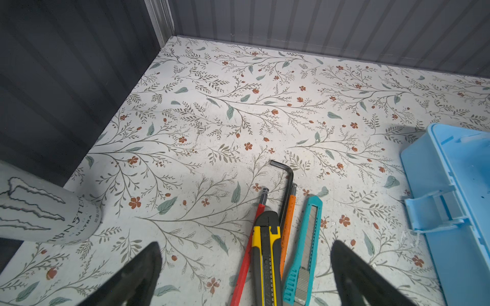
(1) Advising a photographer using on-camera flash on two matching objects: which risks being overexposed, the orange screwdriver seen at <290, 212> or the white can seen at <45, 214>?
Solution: the white can
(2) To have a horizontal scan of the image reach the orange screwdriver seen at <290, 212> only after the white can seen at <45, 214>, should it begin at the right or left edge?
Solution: left
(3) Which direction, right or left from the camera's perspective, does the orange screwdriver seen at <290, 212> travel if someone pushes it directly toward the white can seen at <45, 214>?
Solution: left
